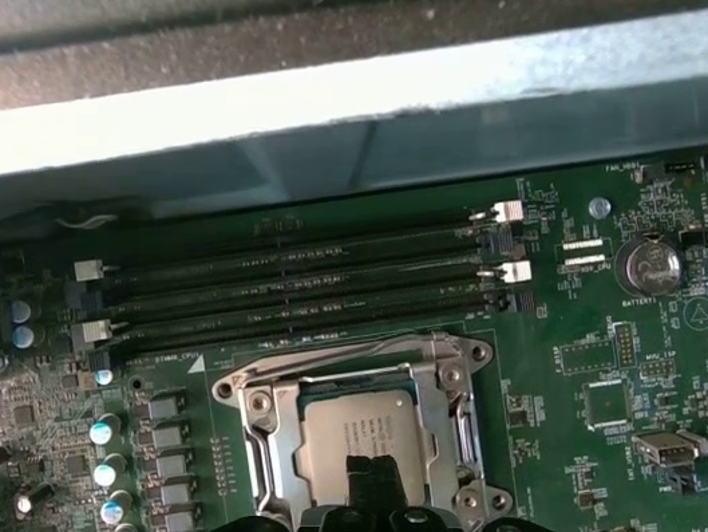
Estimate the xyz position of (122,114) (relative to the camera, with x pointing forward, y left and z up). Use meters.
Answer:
(0.045, 0.020, 0.013)

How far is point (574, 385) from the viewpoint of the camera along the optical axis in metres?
0.199

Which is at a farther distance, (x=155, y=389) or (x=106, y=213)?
(x=155, y=389)

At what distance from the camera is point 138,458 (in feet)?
0.628

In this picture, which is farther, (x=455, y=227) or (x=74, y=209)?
(x=455, y=227)

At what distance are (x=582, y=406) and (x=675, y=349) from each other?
41 mm

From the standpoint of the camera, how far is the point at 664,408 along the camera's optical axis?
202 mm

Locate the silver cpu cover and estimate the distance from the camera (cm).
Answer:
(463, 418), 19.0 cm

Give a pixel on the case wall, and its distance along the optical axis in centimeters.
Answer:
(308,119), 4.6 centimeters

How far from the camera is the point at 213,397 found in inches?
7.56

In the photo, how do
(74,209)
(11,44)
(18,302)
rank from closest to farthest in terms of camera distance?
(11,44), (74,209), (18,302)

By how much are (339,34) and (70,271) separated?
179 mm

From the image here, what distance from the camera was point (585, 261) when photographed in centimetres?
19.9

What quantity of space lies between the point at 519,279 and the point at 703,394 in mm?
91

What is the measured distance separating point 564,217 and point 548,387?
0.208 feet

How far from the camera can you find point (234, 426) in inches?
7.60

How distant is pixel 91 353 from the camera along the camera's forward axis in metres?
0.174

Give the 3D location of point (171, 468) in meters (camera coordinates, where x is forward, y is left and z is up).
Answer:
(0.185, 0.065, -0.072)

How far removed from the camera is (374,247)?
0.193m
